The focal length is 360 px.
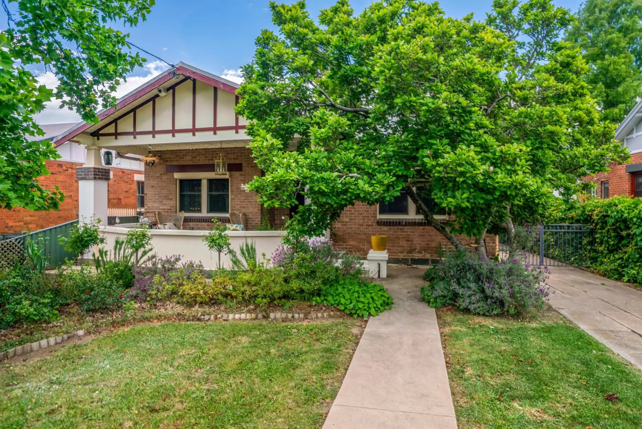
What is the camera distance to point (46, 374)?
3789mm

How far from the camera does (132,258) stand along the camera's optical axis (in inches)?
342

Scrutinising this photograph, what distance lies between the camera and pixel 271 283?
603cm

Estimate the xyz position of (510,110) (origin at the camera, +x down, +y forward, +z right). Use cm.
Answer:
(-172, 602, 313)

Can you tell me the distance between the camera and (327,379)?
3688 mm

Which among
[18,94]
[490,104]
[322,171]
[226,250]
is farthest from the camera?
[226,250]

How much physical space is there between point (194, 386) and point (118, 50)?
4.68 m

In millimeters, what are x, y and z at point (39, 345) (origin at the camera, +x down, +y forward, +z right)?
(1615, 4504, -3475)

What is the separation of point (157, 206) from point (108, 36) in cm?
781

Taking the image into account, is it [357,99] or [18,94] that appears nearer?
[18,94]

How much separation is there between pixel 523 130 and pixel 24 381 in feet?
24.0

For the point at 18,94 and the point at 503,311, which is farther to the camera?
the point at 503,311

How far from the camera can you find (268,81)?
23.3 feet

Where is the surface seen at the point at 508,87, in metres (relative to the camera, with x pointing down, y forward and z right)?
(-2.12, 6.08, 3.12)

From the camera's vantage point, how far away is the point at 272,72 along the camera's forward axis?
23.1ft

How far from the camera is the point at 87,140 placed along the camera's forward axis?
9.95 m

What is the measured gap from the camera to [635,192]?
13766 millimetres

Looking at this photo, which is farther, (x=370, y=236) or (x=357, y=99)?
(x=370, y=236)

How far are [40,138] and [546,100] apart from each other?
827 inches

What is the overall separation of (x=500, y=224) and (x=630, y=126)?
11543 millimetres

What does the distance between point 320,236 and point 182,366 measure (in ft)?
10.7

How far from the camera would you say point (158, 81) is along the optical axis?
362 inches

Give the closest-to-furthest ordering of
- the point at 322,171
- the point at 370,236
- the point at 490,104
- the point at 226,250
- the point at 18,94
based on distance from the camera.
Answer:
the point at 18,94
the point at 322,171
the point at 490,104
the point at 226,250
the point at 370,236
